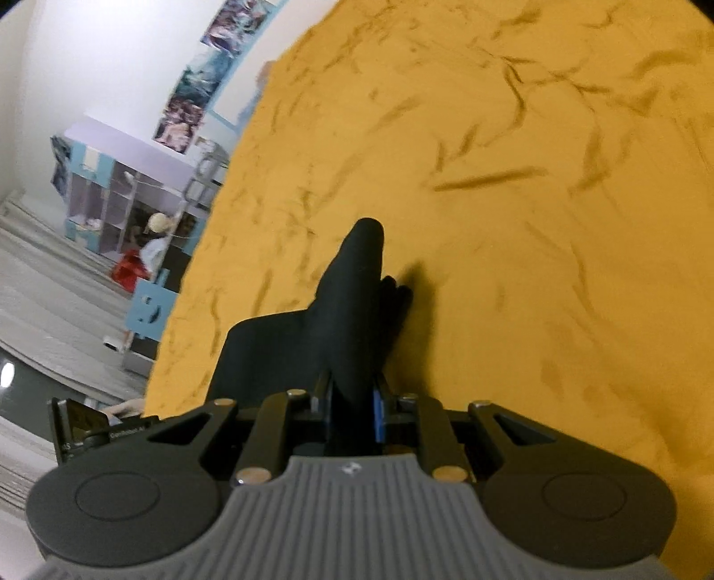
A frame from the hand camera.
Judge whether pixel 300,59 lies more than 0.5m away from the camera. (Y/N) Y
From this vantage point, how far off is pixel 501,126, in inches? 8.8in.
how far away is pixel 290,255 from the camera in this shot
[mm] Its depth is about 483mm.
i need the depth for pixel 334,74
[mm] Its depth is about 937mm.
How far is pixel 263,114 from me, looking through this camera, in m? Maybe 1.279m.
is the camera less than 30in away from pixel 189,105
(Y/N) N
